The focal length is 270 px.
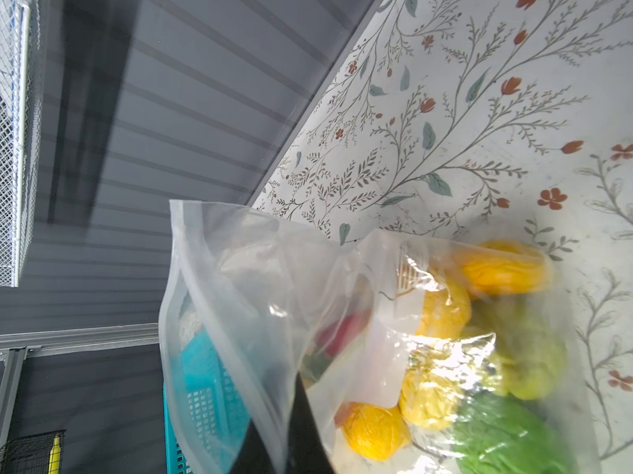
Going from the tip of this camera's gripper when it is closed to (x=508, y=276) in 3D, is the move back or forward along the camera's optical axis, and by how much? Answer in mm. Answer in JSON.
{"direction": "forward", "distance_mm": 122}

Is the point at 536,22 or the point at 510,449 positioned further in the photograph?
the point at 536,22

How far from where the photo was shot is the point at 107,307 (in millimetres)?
668

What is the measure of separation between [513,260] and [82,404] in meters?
0.946

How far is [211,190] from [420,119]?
0.409 metres

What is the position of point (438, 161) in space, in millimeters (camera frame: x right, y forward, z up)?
(128, 305, 77)

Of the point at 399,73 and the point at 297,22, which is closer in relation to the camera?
the point at 399,73

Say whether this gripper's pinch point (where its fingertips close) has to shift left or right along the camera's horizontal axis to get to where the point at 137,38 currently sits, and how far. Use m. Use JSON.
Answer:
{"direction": "left", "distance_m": 0.216}

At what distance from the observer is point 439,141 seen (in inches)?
12.07

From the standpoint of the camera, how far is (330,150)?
419mm

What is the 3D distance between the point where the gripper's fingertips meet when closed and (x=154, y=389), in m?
0.900

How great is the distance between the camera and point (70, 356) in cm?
66.8

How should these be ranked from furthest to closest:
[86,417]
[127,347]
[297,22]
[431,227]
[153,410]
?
[127,347]
[153,410]
[86,417]
[297,22]
[431,227]

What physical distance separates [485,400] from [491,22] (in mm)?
320

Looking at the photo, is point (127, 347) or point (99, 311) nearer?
point (99, 311)

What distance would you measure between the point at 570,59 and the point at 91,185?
623mm

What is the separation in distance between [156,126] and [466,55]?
1.398ft

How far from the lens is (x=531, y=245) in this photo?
0.805ft

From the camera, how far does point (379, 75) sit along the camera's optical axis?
1.206 feet

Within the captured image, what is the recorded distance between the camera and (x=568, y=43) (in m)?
0.244

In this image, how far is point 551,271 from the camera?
0.232 meters

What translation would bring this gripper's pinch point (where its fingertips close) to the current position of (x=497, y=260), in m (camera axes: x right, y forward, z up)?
(0.148, 0.128, 0.032)

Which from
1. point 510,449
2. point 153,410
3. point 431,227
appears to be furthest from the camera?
point 153,410

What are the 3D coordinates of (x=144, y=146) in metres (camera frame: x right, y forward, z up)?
(-0.290, 0.411, 0.143)

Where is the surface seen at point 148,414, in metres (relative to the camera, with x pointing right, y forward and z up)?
(-0.479, 0.711, -0.472)

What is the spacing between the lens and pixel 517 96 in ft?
0.866

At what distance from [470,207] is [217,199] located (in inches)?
18.39
